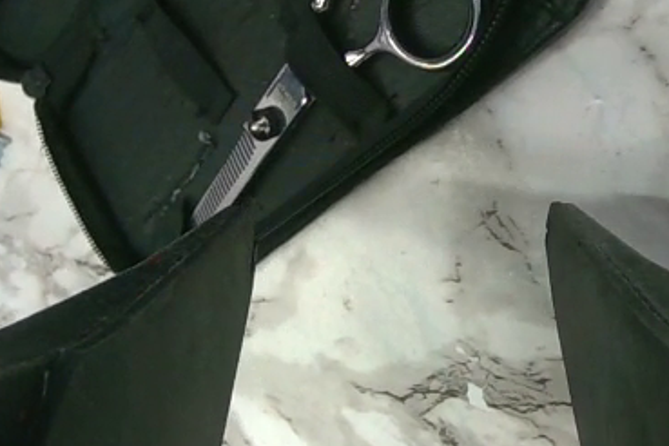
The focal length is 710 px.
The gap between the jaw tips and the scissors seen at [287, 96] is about 5.9 centimeters.
